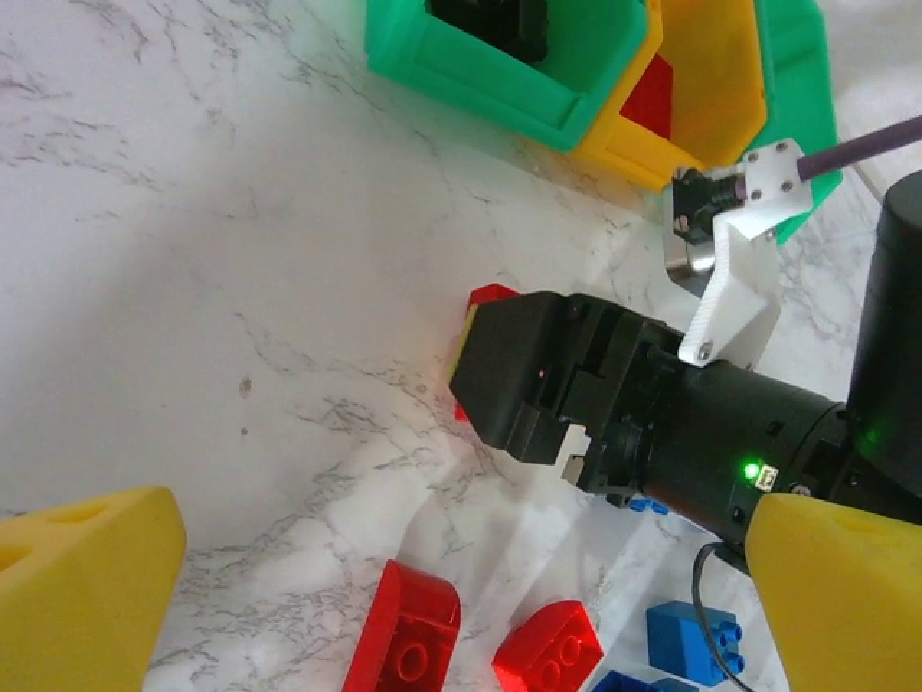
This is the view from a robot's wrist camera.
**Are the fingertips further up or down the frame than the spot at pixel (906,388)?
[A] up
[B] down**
B

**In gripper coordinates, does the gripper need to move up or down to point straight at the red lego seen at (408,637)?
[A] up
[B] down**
B

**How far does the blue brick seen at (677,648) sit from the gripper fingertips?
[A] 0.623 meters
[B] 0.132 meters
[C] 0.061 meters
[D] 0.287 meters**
D

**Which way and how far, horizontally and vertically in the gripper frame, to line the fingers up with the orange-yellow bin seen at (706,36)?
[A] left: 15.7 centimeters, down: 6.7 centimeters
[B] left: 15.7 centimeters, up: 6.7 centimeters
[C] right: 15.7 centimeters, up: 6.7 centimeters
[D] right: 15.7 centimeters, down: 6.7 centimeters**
C

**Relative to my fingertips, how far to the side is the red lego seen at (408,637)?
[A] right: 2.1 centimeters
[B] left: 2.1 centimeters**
B

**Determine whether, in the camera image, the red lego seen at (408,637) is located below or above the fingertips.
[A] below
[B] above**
A

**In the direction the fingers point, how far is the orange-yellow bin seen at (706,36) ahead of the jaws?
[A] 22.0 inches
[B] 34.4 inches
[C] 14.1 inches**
C

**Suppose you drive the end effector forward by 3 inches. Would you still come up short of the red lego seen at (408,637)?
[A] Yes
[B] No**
B

